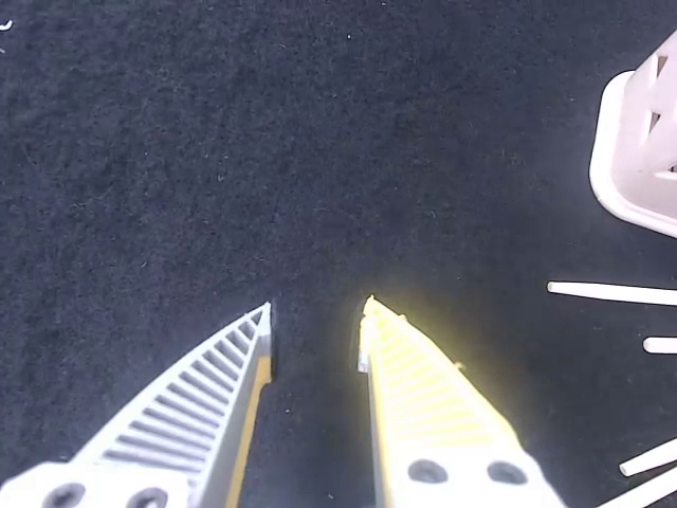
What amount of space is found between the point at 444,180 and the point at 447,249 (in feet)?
0.092

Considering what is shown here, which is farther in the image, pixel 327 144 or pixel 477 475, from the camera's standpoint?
pixel 327 144

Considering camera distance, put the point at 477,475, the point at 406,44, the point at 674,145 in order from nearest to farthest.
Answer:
the point at 477,475, the point at 674,145, the point at 406,44

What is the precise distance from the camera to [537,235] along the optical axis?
0.184m

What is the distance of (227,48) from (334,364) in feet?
0.435

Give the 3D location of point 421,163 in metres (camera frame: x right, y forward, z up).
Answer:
(0.037, 0.189, 0.033)

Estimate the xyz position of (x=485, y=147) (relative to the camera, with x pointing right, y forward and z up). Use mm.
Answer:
(64, 193, 40)

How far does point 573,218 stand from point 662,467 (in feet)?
0.299

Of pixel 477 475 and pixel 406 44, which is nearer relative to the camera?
pixel 477 475

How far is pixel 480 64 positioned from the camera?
20.5 centimetres

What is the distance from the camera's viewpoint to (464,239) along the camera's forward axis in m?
0.181

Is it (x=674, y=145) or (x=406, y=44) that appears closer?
(x=674, y=145)

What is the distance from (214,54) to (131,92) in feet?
0.118

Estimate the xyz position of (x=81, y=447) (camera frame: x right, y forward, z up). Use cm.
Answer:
(-7.7, 15.2, -6.3)

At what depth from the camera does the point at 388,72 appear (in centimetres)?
20.0

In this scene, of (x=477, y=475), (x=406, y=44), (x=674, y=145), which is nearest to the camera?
(x=477, y=475)

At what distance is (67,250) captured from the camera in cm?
16.8

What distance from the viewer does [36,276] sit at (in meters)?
0.164

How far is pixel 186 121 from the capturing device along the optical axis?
18.5 cm

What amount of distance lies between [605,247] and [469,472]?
0.468 ft

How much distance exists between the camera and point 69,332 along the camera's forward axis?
0.525 ft

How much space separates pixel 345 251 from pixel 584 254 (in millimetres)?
91

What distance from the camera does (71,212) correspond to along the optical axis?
17.1 centimetres
